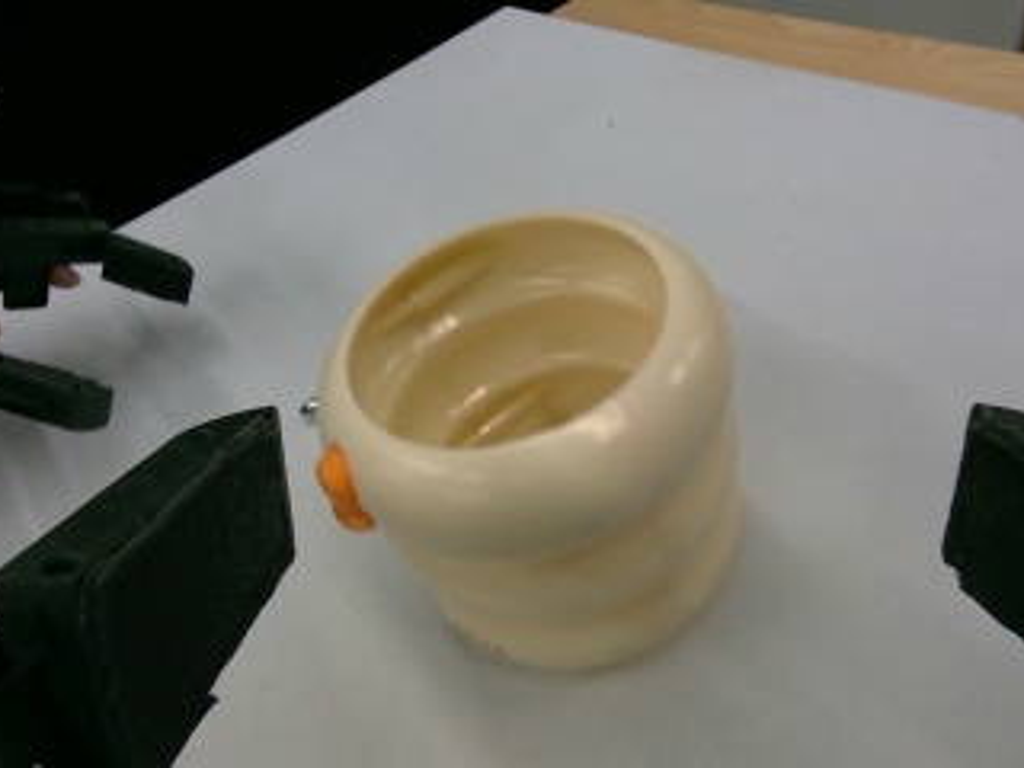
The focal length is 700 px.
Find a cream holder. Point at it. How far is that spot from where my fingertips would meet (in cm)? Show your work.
Where the fingertips would meet: pixel (607, 424), depth ~ 11.2 cm
Cream holder: pixel (571, 494), depth ~ 13.4 cm
Ahead = object depth - fingertip depth = 13.4 - 11.2 = 2.2 cm
Right of the fingertips ~ -0.5 cm
Down from the fingertips ~ 1.5 cm
Straight-line distance = sqrt(ahead**2 + right**2 + down**2) = sqrt(2.2**2 + (-0.5)**2 + 1.5**2) = 2.7 cm
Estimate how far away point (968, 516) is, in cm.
8.7
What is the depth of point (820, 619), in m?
0.198
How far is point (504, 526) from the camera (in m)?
0.137
